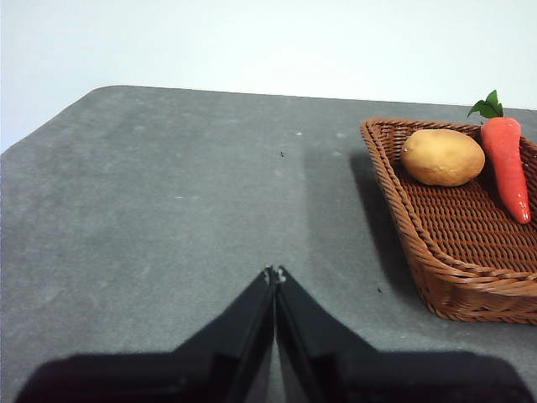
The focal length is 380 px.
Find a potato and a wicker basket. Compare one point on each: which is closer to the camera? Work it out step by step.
Potato: pixel (442, 157), depth ≈ 39.6 cm
Wicker basket: pixel (472, 256), depth ≈ 32.5 cm
Compare the depths: 32.5 < 39.6
Answer: wicker basket
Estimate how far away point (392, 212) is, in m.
0.301
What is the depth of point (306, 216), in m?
0.375
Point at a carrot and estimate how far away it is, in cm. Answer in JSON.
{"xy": [500, 132], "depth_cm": 42.1}
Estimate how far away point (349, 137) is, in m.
0.561
